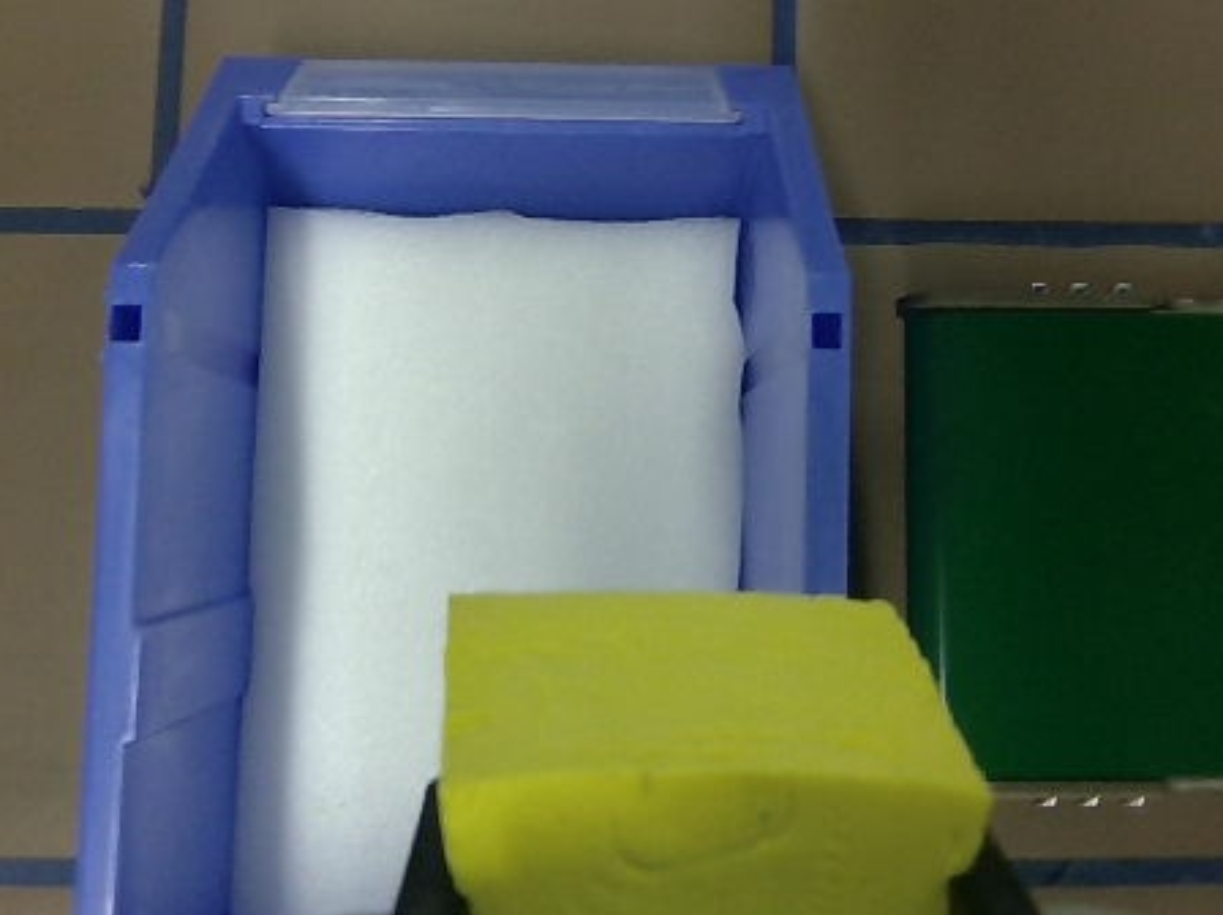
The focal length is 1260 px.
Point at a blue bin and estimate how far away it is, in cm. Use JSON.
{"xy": [578, 140], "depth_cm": 42.1}
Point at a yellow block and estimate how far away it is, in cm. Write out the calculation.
Location: (712, 801)
Edges: (442, 819), (987, 819)
Span in the image = 987 - 442 = 545 px
Actual span ~ 5.6 cm
Depth = focal length * actual span / span in the image = 1260 * 5.6 / 545 = 12.9 cm
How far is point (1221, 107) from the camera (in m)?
0.489
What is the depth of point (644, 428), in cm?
44.4
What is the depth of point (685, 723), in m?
0.136
